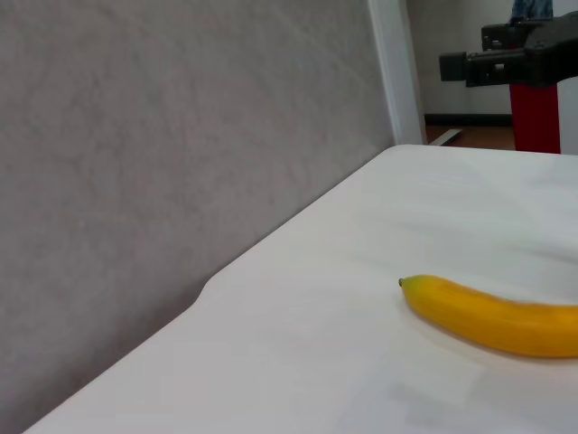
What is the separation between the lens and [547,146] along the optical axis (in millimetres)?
1295

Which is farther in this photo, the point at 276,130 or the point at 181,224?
the point at 276,130

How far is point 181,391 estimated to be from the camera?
0.490 meters

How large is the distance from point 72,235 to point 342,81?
43.2 centimetres

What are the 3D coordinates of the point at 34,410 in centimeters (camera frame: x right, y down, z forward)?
(-23.0, 17.7, 51.4)

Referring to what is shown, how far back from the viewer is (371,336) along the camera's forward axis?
19.51 inches

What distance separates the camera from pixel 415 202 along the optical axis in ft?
2.273

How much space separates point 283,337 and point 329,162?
325mm

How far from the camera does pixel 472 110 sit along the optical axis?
7.155ft

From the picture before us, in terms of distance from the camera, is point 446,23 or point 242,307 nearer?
point 242,307

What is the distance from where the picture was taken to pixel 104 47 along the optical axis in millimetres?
528

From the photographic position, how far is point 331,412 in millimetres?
432

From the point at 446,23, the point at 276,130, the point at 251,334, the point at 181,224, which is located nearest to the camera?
the point at 251,334

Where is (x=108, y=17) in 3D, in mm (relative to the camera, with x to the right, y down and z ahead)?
(-165, -192, 528)

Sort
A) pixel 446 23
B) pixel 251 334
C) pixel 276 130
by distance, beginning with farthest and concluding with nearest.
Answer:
pixel 446 23
pixel 276 130
pixel 251 334

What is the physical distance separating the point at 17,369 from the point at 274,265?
0.927 feet

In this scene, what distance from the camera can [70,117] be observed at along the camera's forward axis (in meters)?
0.515

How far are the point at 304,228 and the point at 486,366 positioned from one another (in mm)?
322

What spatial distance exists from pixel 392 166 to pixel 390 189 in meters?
0.075

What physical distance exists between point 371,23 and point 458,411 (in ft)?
1.928

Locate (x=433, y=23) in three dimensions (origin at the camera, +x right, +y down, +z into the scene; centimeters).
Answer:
(57.3, -74.8, 212.2)

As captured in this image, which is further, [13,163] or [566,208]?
[566,208]

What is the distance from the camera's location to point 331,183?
788 millimetres
